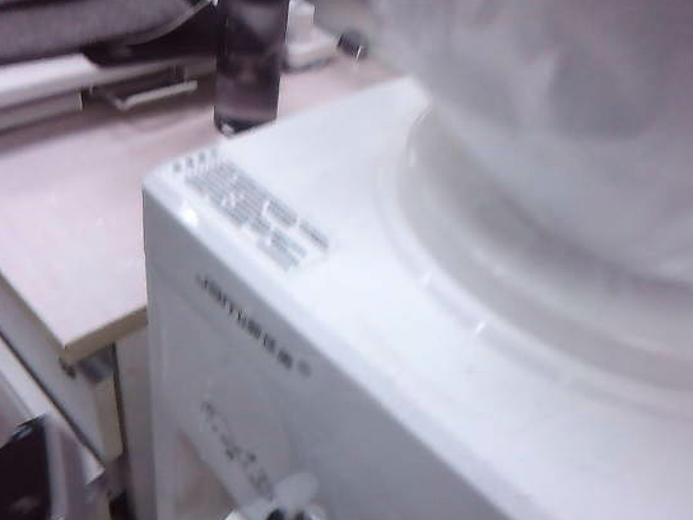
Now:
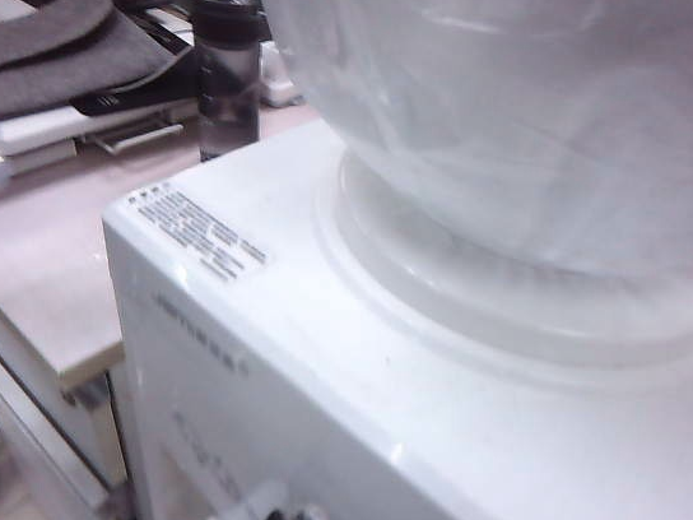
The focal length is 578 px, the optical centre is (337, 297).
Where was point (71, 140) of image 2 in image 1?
[78, 92]
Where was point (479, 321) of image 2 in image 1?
[572, 333]
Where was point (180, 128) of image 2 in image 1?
[194, 86]
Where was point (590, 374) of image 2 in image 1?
[688, 397]
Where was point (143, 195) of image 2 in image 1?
[189, 163]
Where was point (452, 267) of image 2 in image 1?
[542, 269]
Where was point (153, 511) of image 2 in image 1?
[157, 494]
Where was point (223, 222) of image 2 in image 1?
[281, 199]
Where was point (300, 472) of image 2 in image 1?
[358, 483]
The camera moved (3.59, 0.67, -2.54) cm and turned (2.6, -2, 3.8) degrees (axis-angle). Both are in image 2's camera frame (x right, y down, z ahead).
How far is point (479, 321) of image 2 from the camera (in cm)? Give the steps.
In image 1: (572, 333)
Lens distortion: small
Corrected for the turn = (572, 333) rotated by (-2.6, 2, -3.8) degrees = (599, 344)
Shift in x = 599 - 479 = 120 px
Pixels from centre = 599 - 337 = 262 px
Depth = (focal length * move right - pixels from centre * move ahead) / shift = (578 * 3.59 - 262 * (-2.54)) / 120 = (2075.02 - (-665.48)) / 120 = 2740.5 / 120 = 22.8 cm
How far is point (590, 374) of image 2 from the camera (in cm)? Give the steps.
In image 1: (688, 397)
Lens distortion: small
Corrected for the turn = (688, 397) rotated by (-2.6, 2, -3.8) degrees = (726, 402)
Shift in x = 726 - 590 = 136 px
Pixels from centre = 726 - 337 = 389 px
Depth = (focal length * move right - pixels from centre * move ahead) / shift = (578 * 3.59 - 389 * (-2.54)) / 136 = (2075.02 - (-988.06)) / 136 = 3063.08 / 136 = 22.5 cm
